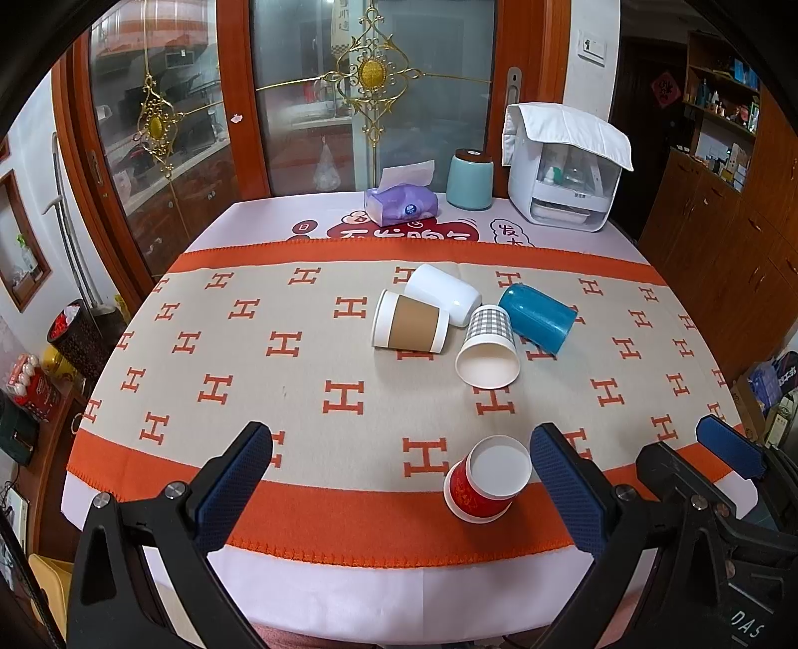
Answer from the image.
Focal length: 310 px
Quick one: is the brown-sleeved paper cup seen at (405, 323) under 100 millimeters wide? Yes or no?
Yes.

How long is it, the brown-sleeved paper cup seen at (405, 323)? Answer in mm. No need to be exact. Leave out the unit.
85

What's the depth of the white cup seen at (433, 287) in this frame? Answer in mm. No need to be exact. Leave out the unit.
400

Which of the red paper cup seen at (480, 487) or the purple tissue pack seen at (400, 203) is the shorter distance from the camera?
red paper cup

